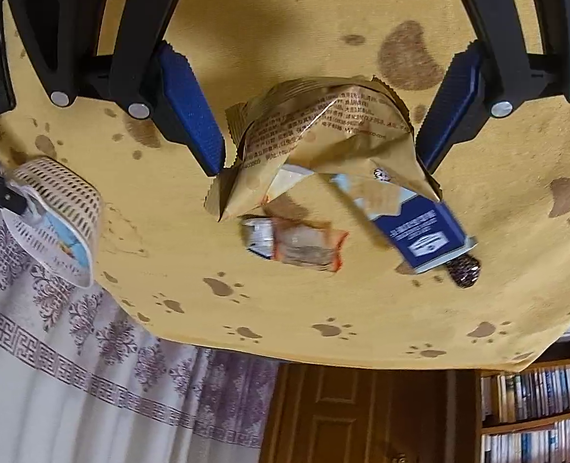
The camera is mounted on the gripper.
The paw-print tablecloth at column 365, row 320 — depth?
Around 38 centimetres.
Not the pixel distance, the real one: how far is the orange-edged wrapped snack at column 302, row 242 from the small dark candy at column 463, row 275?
About 15 centimetres.
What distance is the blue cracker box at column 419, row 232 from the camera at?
About 21 centimetres.
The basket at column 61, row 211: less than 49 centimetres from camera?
yes
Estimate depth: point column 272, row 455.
Point column 272, row 455 sits about 106 centimetres away.
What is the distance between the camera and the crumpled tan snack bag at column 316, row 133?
9 centimetres or so.
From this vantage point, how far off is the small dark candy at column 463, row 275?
Roughly 24 centimetres.
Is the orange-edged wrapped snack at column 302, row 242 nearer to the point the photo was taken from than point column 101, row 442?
yes
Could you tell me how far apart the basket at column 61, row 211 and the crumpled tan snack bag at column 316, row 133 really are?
Straight line: 27 centimetres.
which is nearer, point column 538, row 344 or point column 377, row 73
Pretty sure it's point column 377, row 73.
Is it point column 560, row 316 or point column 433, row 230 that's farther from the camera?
Point column 560, row 316, I'd say.
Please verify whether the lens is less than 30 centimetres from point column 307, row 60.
yes
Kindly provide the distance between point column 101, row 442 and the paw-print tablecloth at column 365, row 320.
About 61 centimetres apart.
